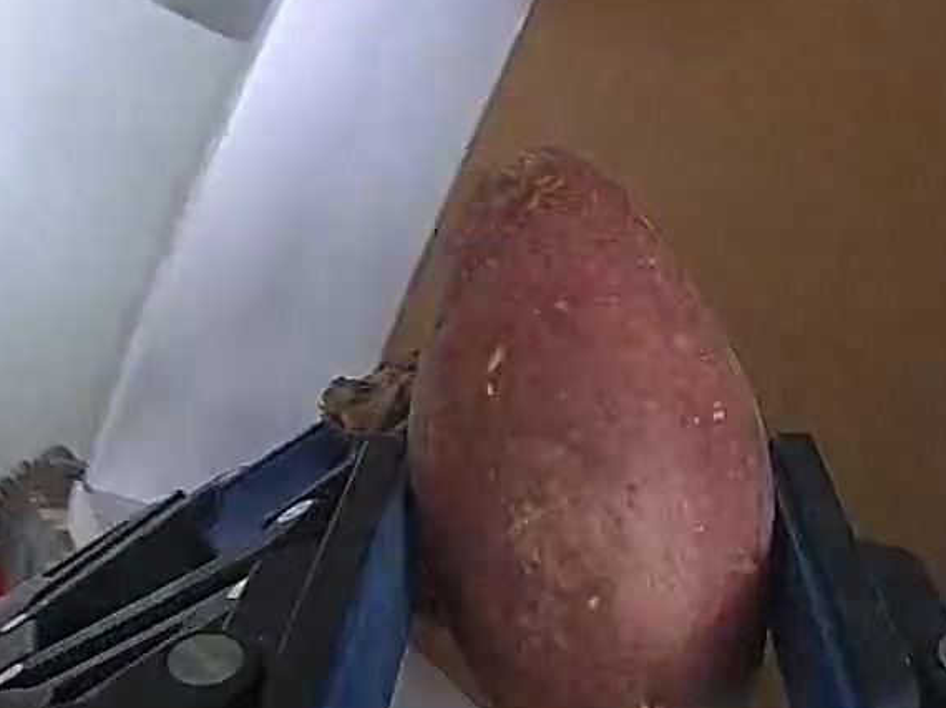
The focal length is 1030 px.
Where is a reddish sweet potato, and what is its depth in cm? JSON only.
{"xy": [594, 506], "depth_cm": 9.5}
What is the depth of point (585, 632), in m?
0.091
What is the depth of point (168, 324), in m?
0.345
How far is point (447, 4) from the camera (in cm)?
38.2
